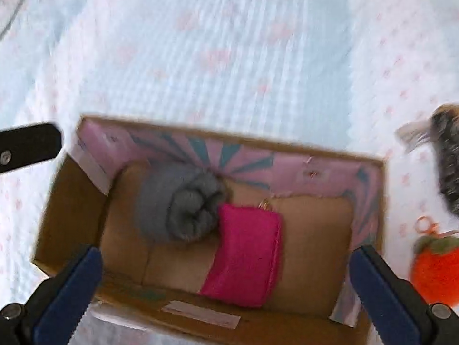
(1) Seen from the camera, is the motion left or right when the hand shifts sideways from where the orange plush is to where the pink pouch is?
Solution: left
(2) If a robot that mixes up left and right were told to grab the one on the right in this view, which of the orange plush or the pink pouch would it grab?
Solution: the pink pouch
